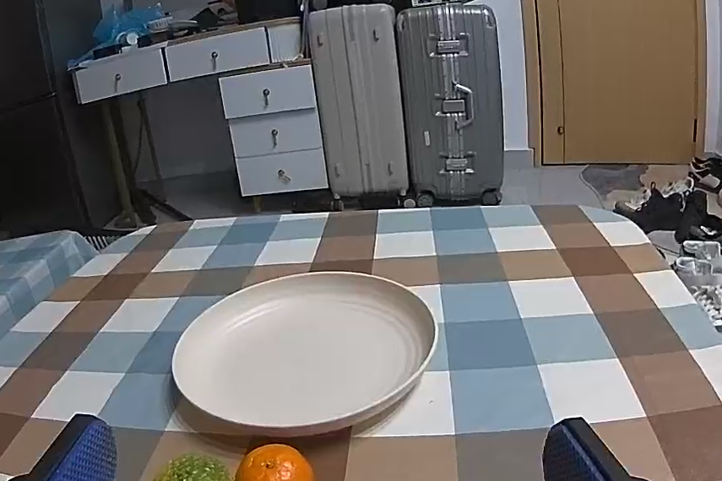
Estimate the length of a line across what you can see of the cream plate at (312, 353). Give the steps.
Actual size ≈ 19.7 cm
Opposite edges: (174, 376), (436, 332)
Size in the image = √((436 − 174)² + (376 − 332)²) = 266 px
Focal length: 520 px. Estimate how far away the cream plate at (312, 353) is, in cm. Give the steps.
Distance = focal length × actual size ÷ size in the image = 520 × 19.7 ÷ 266 = 38.5 cm
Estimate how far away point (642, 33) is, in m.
1.951
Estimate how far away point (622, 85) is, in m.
2.096
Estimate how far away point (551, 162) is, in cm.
232.6
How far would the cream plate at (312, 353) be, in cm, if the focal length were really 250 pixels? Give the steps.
Distance = focal length × actual size ÷ size in the image = 250 × 19.7 ÷ 266 = 18.5 cm
